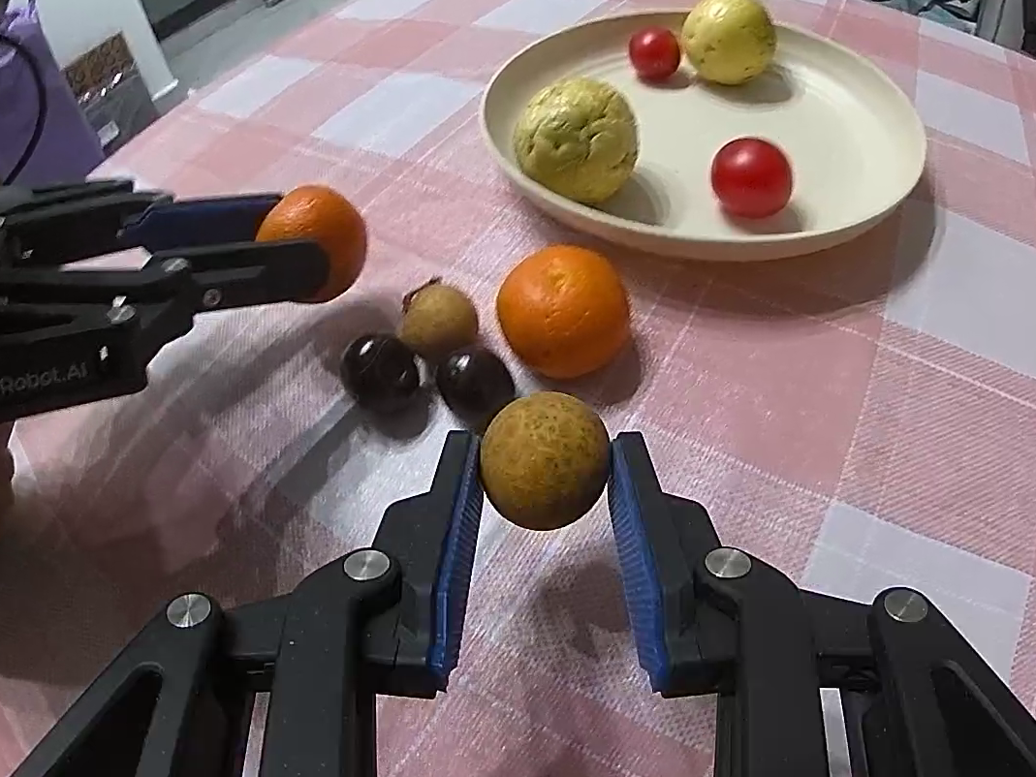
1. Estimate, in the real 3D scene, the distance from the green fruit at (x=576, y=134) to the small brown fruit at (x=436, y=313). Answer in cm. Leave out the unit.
7.5
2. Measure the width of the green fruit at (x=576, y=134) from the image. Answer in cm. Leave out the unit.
4.3
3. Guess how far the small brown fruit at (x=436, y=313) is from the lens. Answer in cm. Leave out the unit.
17.5
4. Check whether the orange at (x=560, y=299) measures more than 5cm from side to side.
No
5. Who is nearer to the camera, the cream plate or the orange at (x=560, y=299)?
orange
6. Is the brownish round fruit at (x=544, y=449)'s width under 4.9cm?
Yes
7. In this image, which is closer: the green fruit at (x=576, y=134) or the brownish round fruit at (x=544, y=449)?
brownish round fruit
